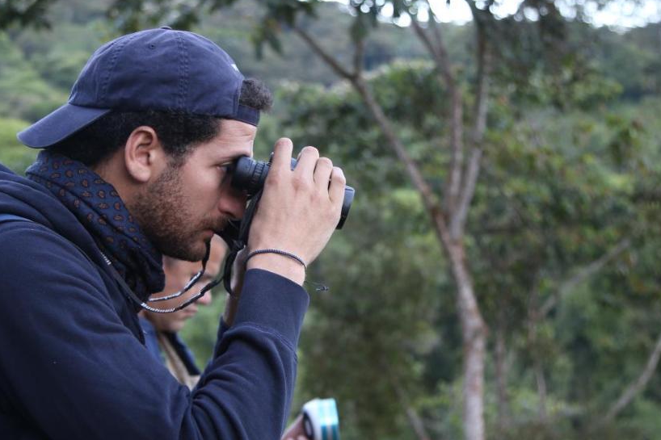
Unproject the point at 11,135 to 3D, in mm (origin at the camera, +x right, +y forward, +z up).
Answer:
(-9113, 26187, 2432)

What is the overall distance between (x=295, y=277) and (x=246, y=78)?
0.95 ft

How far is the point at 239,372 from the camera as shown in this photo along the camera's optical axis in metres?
1.01

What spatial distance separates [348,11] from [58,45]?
32.6 meters

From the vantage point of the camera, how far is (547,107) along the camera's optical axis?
304 inches

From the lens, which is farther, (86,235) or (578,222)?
(578,222)

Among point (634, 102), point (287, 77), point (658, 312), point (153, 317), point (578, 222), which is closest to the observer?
point (153, 317)

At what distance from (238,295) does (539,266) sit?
665 centimetres

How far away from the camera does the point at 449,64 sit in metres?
6.50

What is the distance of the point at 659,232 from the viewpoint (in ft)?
23.3

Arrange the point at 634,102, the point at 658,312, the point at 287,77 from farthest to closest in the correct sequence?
the point at 634,102, the point at 287,77, the point at 658,312

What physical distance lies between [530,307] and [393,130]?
1.87m

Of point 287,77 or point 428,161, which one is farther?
point 287,77

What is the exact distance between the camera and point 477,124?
636 cm

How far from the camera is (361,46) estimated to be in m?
5.37

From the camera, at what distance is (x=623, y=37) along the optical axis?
74.4 ft

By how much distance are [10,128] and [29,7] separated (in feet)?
73.9

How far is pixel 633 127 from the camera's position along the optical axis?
21.5 ft

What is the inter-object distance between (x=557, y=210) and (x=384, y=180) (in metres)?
1.56

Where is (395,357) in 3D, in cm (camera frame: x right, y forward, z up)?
(56, 801, -119)

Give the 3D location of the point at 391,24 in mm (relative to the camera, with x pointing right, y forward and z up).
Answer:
(290, 4524, 937)

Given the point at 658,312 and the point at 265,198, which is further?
the point at 658,312

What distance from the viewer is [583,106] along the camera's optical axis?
7.31m
